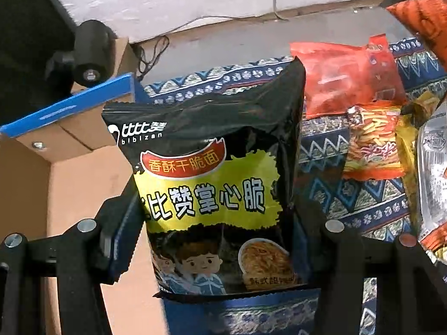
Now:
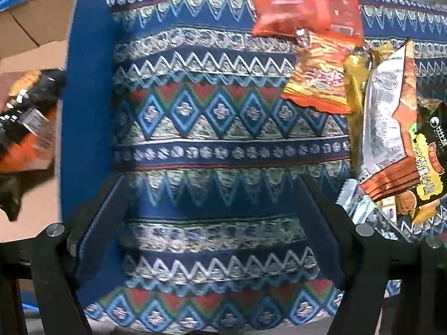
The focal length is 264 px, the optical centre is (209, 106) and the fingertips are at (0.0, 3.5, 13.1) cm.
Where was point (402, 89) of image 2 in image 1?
out of view
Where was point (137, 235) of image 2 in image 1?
[227, 323]
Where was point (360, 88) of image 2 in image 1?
[411, 148]
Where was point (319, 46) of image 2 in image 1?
[371, 121]
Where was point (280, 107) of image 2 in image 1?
[343, 185]
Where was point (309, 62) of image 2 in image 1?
[364, 139]
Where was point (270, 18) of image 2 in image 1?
[320, 100]
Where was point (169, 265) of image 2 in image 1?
out of view
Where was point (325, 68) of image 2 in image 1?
[379, 142]
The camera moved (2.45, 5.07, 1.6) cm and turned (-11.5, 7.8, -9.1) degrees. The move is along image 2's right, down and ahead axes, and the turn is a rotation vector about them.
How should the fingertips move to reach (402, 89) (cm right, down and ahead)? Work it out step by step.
Match in image 1: out of view, so can't triangulate
Estimated depth: about 19.8 cm
Right of the camera: about 18.1 cm
Down from the camera: about -1.6 cm
Offset = (right, down, depth) - fingertips = (18.1, -1.6, 19.8) - (0.0, 3.5, 13.1) = (18.1, -5.1, 6.7) cm
Is that point where the fingertips would close? no
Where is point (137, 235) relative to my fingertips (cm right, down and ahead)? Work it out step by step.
Match in image 1: (227, 323)
Lens distortion: too large to triangulate
Estimated depth: about 21.9 cm
Right of the camera: about -6.7 cm
Down from the camera: about 12.1 cm
Offset = (right, down, depth) - fingertips = (-6.7, 12.1, 21.9) - (0.0, 3.5, 13.1) = (-6.7, 8.6, 8.8) cm
Is that point where the fingertips would close? no
